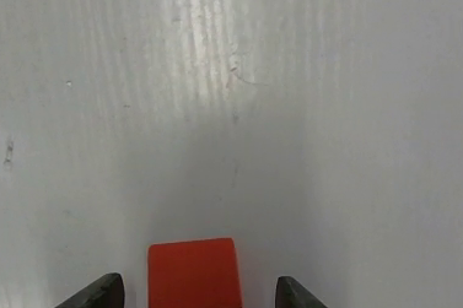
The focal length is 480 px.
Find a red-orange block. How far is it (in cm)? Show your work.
Pixel: (195, 304)
Endpoints: (148, 298), (239, 290)
Apparent span = sqrt((239 - 148)**2 + (298 - 290)**2) = 91 px
True span ~ 2.8 cm
Depth = focal length * true span / apparent span = 480 * 2.8 / 91 = 14.8 cm
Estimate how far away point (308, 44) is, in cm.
15.3
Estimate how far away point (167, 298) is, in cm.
14.6
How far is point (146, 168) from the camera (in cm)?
16.0
